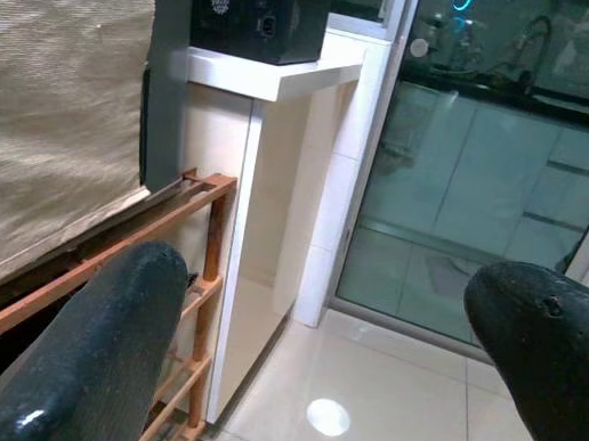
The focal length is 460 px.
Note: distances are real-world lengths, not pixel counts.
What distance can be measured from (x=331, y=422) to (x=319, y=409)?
0.131 feet

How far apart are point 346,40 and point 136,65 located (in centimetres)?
70.1

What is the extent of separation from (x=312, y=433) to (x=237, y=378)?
20.5 centimetres

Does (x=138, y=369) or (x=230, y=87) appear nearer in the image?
(x=138, y=369)

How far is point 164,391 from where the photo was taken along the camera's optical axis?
2.471 feet

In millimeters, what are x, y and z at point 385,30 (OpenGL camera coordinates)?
(189, 399, -981)

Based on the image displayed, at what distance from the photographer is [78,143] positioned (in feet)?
1.241

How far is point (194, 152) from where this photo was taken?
0.710 m

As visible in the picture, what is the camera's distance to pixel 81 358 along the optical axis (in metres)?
0.060

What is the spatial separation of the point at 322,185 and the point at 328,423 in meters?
0.547

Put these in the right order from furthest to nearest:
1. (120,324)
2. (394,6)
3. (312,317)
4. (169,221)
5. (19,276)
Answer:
(312,317) → (394,6) → (169,221) → (19,276) → (120,324)

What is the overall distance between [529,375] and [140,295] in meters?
0.069

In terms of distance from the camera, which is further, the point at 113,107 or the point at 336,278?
the point at 336,278

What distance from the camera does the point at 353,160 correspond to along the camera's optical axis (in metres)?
1.108

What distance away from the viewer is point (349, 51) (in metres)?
1.012

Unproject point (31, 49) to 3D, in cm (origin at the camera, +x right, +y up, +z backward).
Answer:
(-17.4, 11.3, -30.8)

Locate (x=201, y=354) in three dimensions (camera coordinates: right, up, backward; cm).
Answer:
(-16.4, -23.6, -80.4)

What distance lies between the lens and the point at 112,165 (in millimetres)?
428

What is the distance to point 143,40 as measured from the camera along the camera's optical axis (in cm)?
41.2

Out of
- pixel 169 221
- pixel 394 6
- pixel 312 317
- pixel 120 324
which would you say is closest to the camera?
pixel 120 324

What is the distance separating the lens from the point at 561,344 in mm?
73

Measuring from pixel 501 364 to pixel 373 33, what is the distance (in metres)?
1.015

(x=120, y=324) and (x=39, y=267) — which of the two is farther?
(x=39, y=267)
